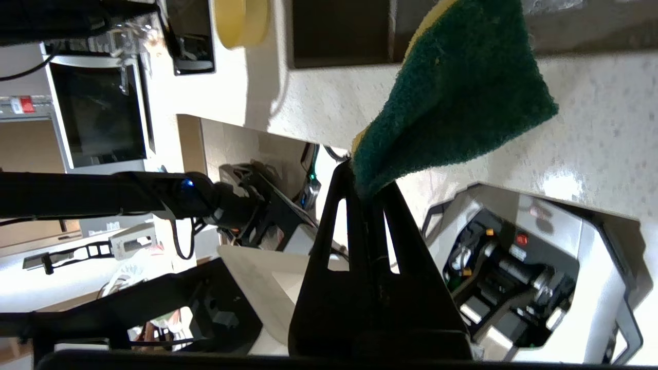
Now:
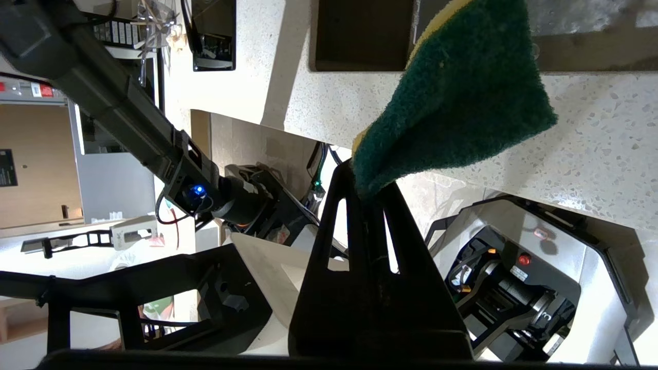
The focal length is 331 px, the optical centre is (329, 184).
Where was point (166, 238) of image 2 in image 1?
[165, 246]
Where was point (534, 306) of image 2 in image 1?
[535, 284]
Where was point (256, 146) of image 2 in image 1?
[248, 143]
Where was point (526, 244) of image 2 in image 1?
[522, 223]
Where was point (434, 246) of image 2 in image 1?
[433, 231]
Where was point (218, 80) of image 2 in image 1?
[199, 83]
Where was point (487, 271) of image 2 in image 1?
[486, 253]
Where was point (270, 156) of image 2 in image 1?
[263, 153]
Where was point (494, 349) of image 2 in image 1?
[499, 327]
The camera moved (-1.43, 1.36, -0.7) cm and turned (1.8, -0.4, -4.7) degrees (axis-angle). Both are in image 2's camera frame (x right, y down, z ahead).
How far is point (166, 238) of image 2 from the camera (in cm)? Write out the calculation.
Match in image 1: (165, 246)
Lens distortion: small
Corrected for the turn = (165, 246) rotated by (-1.8, 0.4, 4.7) degrees = (162, 243)
Parallax in y = 243 - 238 = 5 px, too small to triangulate
Depth ~ 145.6 cm
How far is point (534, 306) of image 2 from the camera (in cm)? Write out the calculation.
Match in image 1: (535, 284)
Lens distortion: small
Corrected for the turn = (535, 284) rotated by (-1.8, 0.4, 4.7) degrees = (531, 313)
Parallax in y = 313 - 306 = 7 px, too small to triangulate
Depth ~ 88.1 cm
